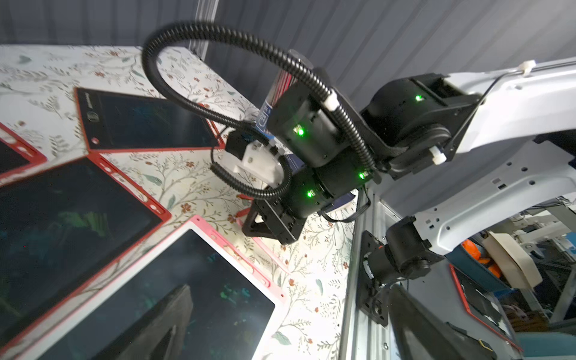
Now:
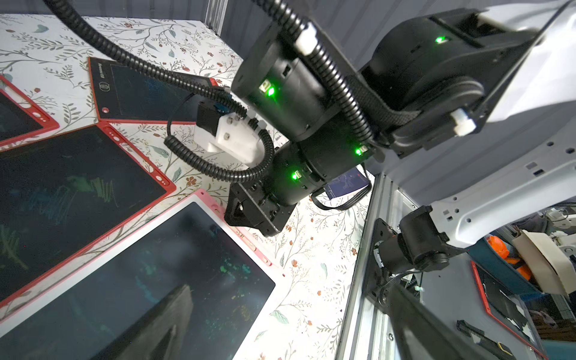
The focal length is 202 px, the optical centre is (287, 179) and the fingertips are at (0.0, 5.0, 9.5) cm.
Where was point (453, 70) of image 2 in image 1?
[428, 120]
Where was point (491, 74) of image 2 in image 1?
[454, 123]
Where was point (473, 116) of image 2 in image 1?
[444, 151]
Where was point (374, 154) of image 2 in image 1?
[373, 177]
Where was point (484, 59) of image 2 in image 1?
[448, 113]
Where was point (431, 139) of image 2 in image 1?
[417, 166]
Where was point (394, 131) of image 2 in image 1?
[390, 161]
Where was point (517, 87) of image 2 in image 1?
[473, 130]
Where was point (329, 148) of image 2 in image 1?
[338, 172]
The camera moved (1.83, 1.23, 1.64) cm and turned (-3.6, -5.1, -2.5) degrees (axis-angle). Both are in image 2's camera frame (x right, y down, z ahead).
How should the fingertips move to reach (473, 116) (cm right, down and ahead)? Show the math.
Same point in image 1: (444, 151)
Lens distortion: small
With the camera's turn undone = (444, 151) rotated by (3.6, 5.1, 2.5) degrees = (478, 143)
Disparity in y = 143 - 116 = 27 px
Pixels from centre = 143 - 179 = -36 px
Depth = (focal length * move down - pixels from centre * move ahead) / disparity = (202 * 1.23 - (-36) * 1.64) / 27 = (248.46 - (-59.04)) / 27 = 307.5 / 27 = 11.4 cm
Right of the camera ~ 10.5 cm
Down from the camera ~ -3.3 cm
Offset = (right, down, depth) - fingertips = (10.5, -3.3, 11.4) - (0.0, 5.0, 9.5) = (10.5, -8.3, 1.9) cm
Between the fingers? no
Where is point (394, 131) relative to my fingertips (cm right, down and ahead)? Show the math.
Same point in image 1: (390, 161)
Lens distortion: small, but non-square pixels can throw off triangulation
Estimated depth ~ 13.1 cm
Right of the camera ~ 6.9 cm
Down from the camera ~ -2.9 cm
Offset = (right, down, depth) - fingertips = (6.9, -2.9, 13.1) - (0.0, 5.0, 9.5) = (6.9, -7.9, 3.6) cm
Between the fingers? no
